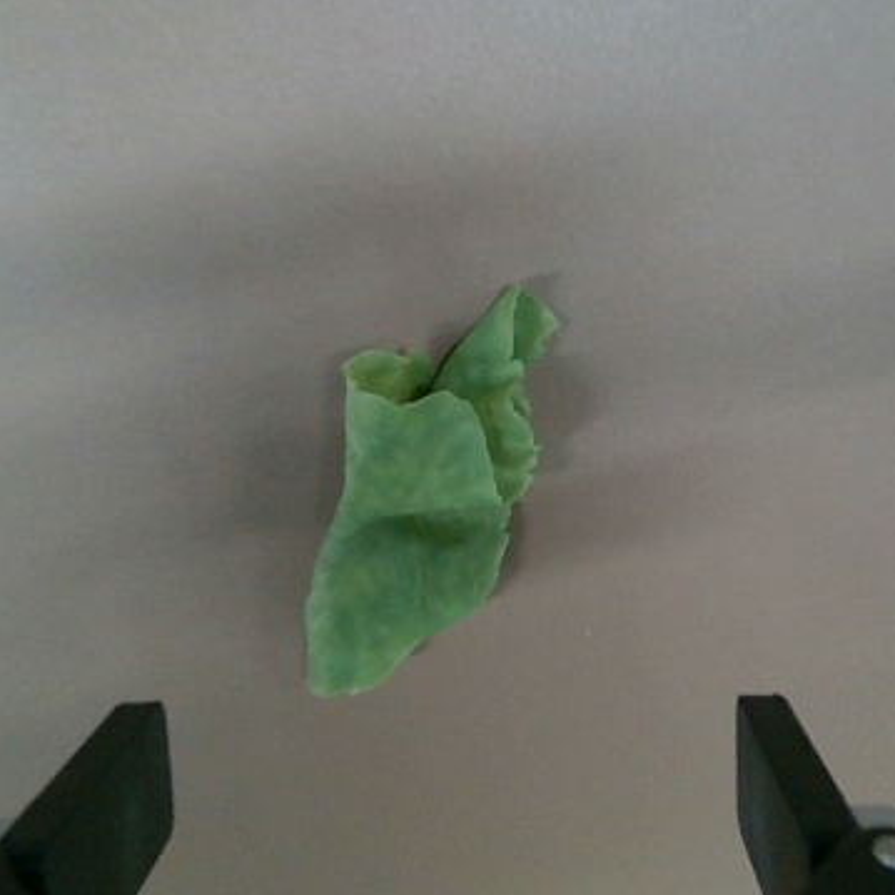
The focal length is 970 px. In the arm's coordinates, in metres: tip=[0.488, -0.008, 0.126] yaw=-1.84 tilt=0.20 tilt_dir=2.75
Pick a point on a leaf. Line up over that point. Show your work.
Leaf: at (440, 445)
Going straight down, the gripper lands at: (487, 436)
Error right in the image ≈ -0.014 m
Error up in the image ≈ -0.003 m
Image right, in the arm's axes = (cos(yaw), sin(yaw)) = (cos(-1.84), sin(-1.84)) = (-0.266, -0.964)
Image up, in the arm's axes = (-sin(yaw), cos(yaw)) = (0.964, -0.266)
Move = error right · image right + error up · image up = -0.014 · (-0.266, -0.964) + (-0.003) · (0.964, -0.266) = (0.001, 0.014) m
New position = tip + move = (0.488, -0.008) + (0.001, 0.014) = (0.489, 0.006) m
Length of the move = √(0.001² + 0.014²) = 0.014 m
Already lined up (within 0.02 m)? 0.014 < 0.02, so yes
